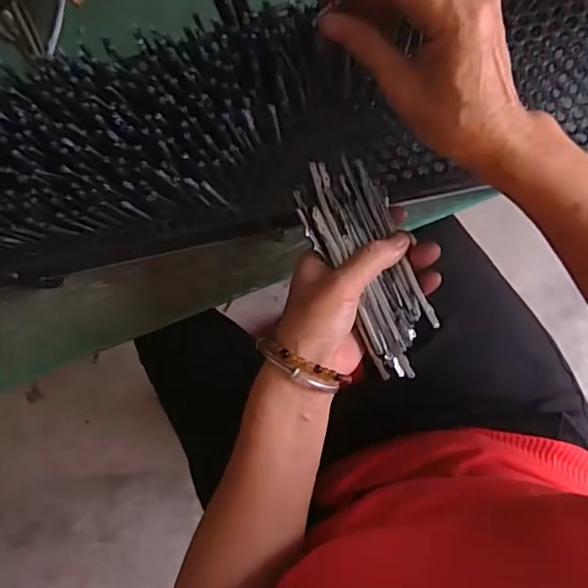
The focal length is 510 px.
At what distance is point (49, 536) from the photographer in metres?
1.140

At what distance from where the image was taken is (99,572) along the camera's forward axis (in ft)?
3.797

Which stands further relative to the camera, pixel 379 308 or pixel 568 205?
pixel 379 308

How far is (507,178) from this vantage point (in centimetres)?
29.6

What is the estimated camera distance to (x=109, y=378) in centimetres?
112.0

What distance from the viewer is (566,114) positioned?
1.182 feet

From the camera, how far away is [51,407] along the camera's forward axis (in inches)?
44.47

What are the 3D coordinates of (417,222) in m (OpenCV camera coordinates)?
(0.107, -0.061, 0.454)

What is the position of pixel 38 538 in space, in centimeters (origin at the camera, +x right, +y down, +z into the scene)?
(-60.4, 57.7, 114.8)

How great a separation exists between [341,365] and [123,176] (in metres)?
0.195

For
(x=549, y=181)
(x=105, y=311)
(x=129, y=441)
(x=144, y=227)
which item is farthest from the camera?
(x=129, y=441)

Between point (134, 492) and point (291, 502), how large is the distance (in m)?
0.917

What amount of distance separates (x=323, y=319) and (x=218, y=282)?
17.4 cm

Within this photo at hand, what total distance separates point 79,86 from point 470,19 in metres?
0.247

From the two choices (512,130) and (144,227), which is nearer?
(512,130)

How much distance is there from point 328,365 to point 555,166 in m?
0.172

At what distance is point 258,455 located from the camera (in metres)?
0.327

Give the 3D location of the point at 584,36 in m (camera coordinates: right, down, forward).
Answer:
(0.193, -0.170, 0.359)

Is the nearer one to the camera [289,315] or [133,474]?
[289,315]

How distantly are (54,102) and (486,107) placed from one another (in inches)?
10.75

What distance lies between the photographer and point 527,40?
1.189 ft

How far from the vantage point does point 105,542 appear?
45.31 inches

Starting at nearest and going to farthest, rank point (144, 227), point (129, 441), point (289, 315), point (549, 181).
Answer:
point (549, 181) → point (289, 315) → point (144, 227) → point (129, 441)
